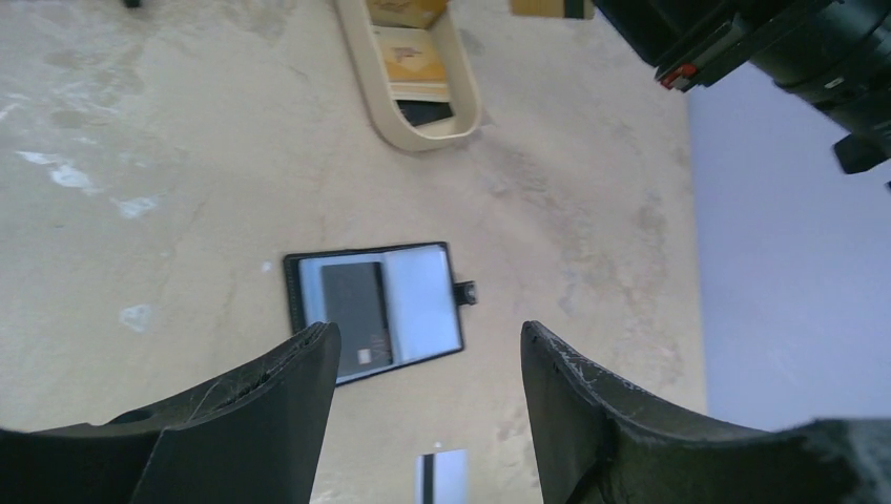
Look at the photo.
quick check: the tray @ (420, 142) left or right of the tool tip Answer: It's left for the tray @ (420, 142).
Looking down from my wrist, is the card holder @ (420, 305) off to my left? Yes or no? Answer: Yes.
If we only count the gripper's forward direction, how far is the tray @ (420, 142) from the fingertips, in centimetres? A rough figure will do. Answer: That'd be 26 cm.
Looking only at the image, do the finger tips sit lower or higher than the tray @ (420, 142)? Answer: In the image, the finger tips appear lower than the tray @ (420, 142).
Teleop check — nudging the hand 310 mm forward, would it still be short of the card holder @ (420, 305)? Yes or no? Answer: No.
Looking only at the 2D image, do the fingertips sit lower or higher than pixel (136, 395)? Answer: The fingertips are higher in the 2D image.
